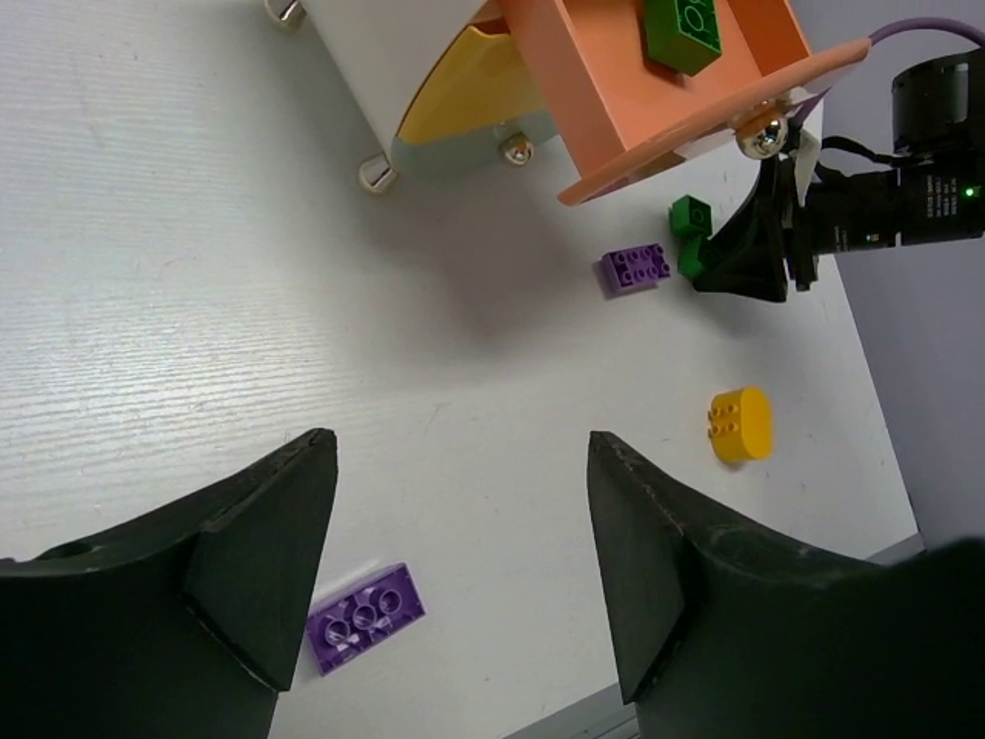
- If the image is revealed gradually from the bottom up, which of the purple lego seen at 350,622 or the green brick seen at 682,26 appears last?
- The green brick
- Scanning the photo from the right edge inward, does the purple lego seen at 350,622 show up later than the green brick seen at 682,26?
- Yes
- Along the camera's left-right direction, which way would the purple lego seen at 350,622 have to move to get farther from the green brick seen at 682,26: right or left?
- Left
